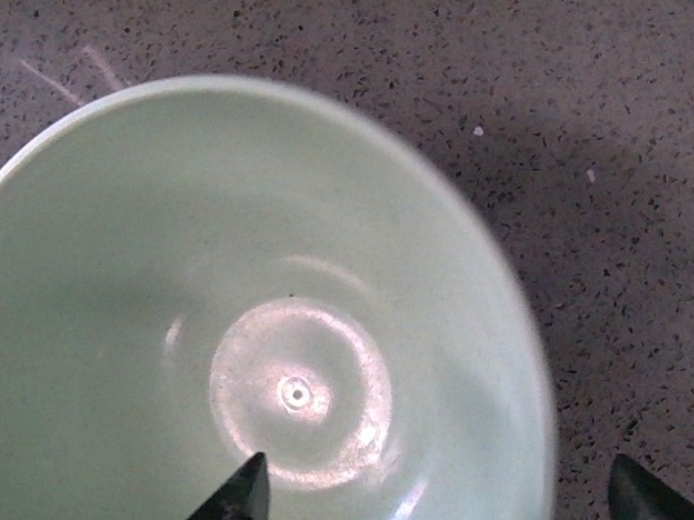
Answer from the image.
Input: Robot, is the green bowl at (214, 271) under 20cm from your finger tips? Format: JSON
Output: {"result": true}
